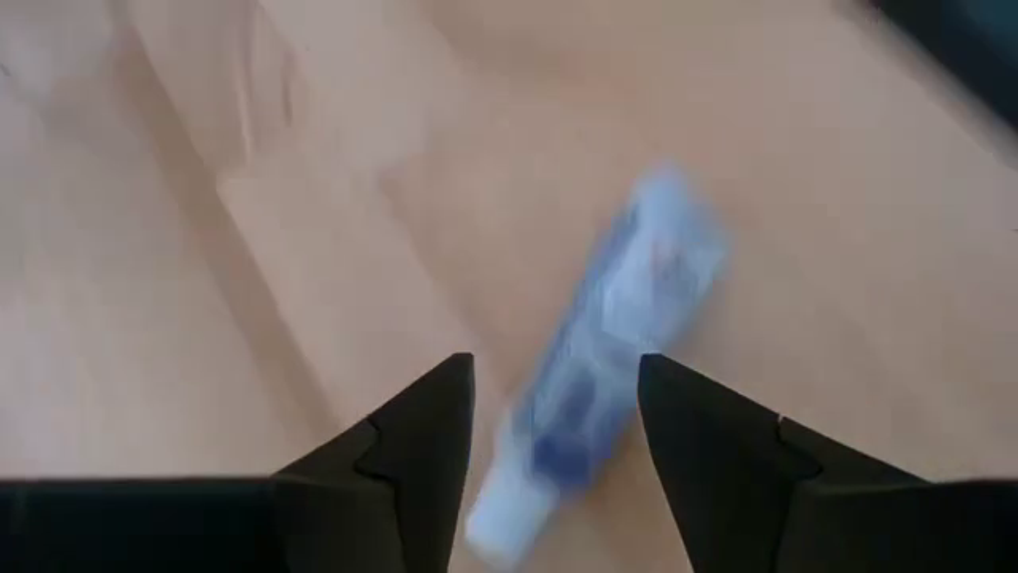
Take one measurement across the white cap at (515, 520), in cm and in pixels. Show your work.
Real span ~ 1.8 cm
Edges: (477, 497), (537, 534)
Span in the image = sqrt((537 - 477)**2 + (534 - 497)**2) = 70 px
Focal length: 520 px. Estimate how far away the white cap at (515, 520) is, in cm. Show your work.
Distance from the camera = focal length * real span / span in the image = 520 * 1.8 / 70 = 13.4 cm
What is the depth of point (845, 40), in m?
0.165
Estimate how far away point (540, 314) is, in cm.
15.7
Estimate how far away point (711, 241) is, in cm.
14.6
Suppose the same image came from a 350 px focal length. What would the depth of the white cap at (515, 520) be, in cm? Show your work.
Distance from the camera = focal length * real span / span in the image = 350 * 1.8 / 70 = 9.0 cm
